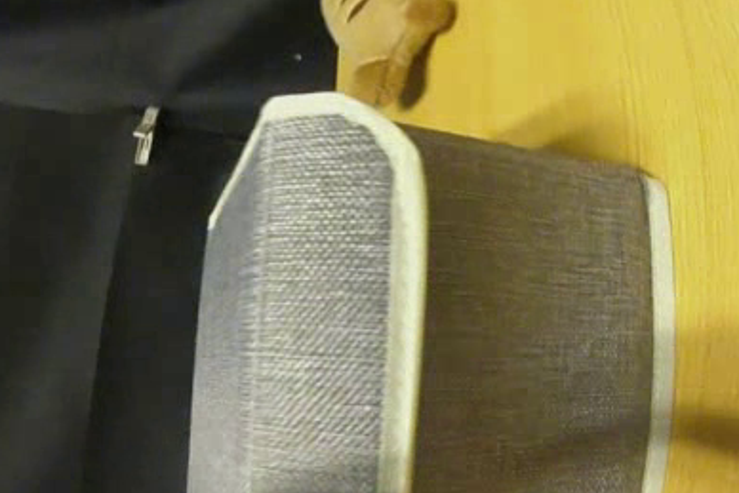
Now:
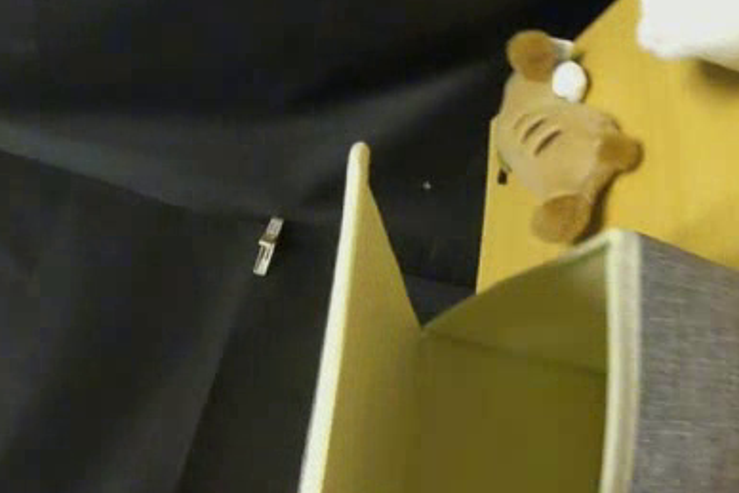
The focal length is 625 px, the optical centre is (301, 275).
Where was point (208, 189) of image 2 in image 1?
[81, 89]
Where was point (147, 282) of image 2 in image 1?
[32, 195]
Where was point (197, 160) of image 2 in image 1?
[60, 68]
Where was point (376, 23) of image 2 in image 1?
out of view
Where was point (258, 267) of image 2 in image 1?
[139, 158]
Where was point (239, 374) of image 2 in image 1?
[132, 271]
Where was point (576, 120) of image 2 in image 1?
out of view
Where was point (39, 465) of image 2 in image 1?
out of view
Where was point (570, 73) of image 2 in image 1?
out of view
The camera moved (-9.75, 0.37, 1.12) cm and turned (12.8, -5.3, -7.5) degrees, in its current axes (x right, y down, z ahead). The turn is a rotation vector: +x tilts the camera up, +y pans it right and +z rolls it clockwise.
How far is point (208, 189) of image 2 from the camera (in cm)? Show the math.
Same point in image 1: (81, 89)
Lens distortion: too large to triangulate
Estimated depth ≈ 110.1 cm
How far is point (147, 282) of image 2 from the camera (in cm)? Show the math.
Same point in image 1: (32, 195)
Lens distortion: too large to triangulate
Estimated depth ≈ 107.2 cm
